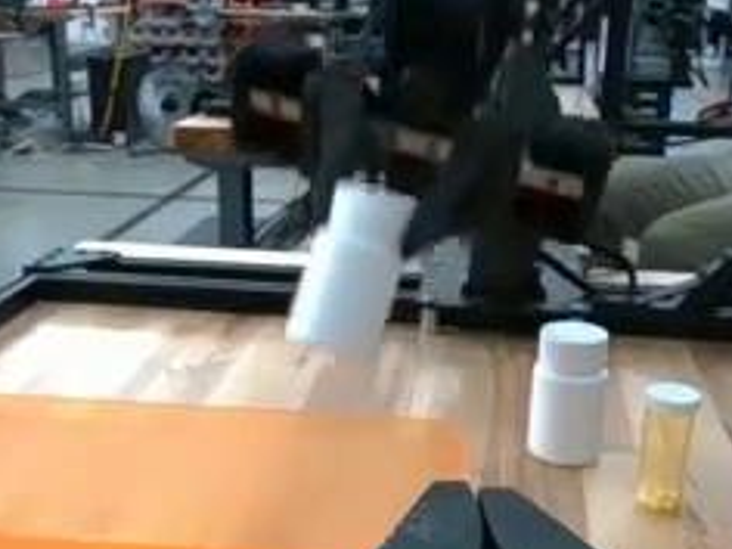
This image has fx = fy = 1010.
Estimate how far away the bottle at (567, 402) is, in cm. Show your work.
True size ≈ 7.8 cm
Edge pixels: (560, 464), (576, 323)
Apparent size = √((576 − 560)² + (464 − 323)²) = 142 px
Depth = focal length × true size / apparent size = 1010 × 7.8 / 142 = 55.5 cm
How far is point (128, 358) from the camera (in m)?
0.692
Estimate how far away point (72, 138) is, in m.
5.171
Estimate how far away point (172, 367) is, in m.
0.675
